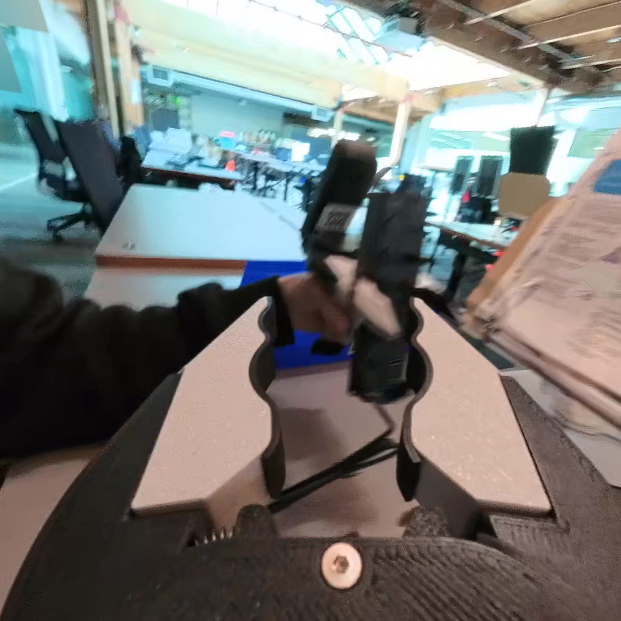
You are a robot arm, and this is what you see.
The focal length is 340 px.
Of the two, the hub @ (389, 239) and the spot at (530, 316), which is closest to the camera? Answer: hub @ (389, 239)
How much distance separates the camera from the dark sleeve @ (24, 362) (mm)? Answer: 313
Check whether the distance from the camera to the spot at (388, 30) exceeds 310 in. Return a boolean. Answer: False
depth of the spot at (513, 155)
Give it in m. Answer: 1.825
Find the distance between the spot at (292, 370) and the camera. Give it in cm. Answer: 49.7
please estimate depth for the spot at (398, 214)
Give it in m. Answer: 0.250
